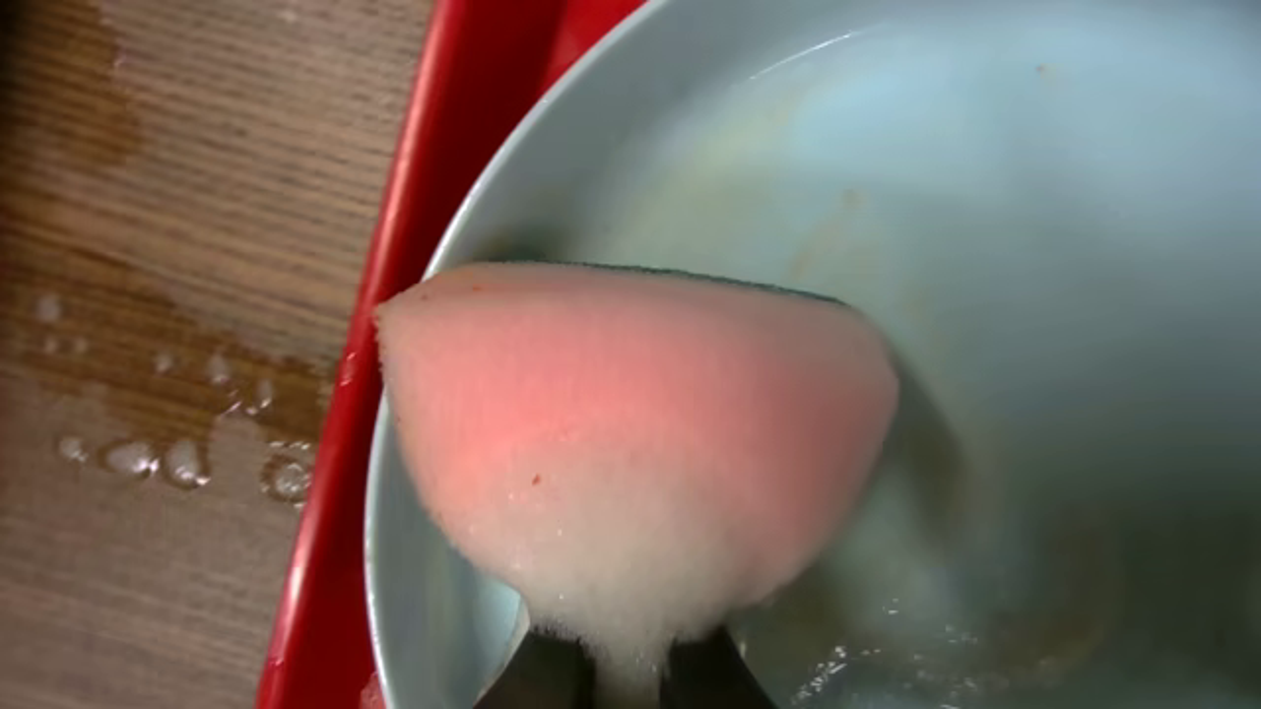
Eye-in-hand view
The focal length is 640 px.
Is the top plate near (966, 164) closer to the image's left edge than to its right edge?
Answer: No
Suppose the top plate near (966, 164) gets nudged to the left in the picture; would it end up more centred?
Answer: Yes
